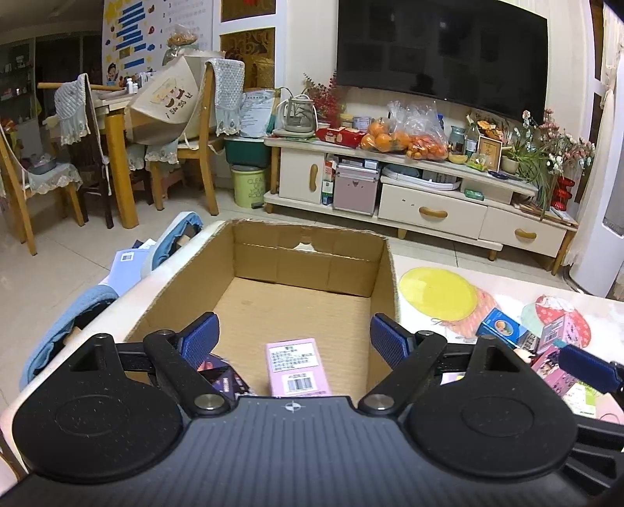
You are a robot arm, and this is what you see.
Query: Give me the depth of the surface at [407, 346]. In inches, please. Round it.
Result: 4 inches
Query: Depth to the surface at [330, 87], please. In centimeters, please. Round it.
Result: 142 centimeters
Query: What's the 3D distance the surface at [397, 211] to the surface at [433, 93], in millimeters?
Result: 670 millimeters
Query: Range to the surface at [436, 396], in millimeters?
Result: 61 millimeters
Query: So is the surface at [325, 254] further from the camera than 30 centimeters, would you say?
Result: yes
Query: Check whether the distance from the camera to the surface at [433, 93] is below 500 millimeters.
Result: no
